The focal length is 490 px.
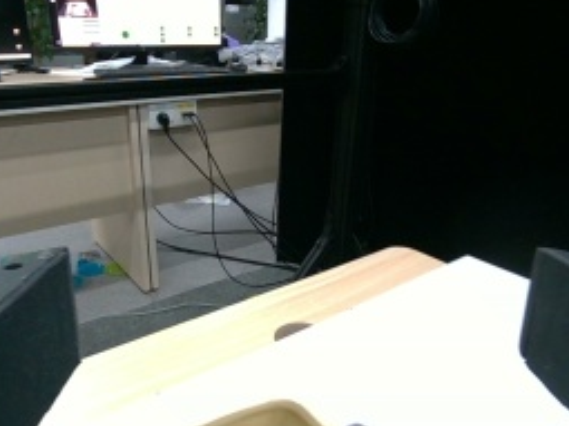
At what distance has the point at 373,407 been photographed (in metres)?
0.331

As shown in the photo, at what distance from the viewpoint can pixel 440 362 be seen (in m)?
0.364

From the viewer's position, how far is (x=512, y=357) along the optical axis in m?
0.356

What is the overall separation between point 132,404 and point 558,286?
0.368 meters

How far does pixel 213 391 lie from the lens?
0.370 m

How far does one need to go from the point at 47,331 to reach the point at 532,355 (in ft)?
0.299

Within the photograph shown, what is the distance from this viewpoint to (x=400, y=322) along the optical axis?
41.4 centimetres

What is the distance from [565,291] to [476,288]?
1.247ft

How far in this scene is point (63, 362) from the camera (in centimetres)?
8.5

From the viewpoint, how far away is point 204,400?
362mm

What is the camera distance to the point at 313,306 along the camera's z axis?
1.647 ft

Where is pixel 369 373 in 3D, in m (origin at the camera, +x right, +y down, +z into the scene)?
(0.063, 0.121, 0.362)

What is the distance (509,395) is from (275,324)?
0.223 metres

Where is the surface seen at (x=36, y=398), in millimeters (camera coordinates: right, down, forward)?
(-40, 30, 75)

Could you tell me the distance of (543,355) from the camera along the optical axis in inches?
3.68

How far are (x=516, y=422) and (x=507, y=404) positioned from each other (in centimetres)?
1.4

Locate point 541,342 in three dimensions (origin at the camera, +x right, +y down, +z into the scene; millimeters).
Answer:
(49, 25, 94)

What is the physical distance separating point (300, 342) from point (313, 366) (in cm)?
3.5
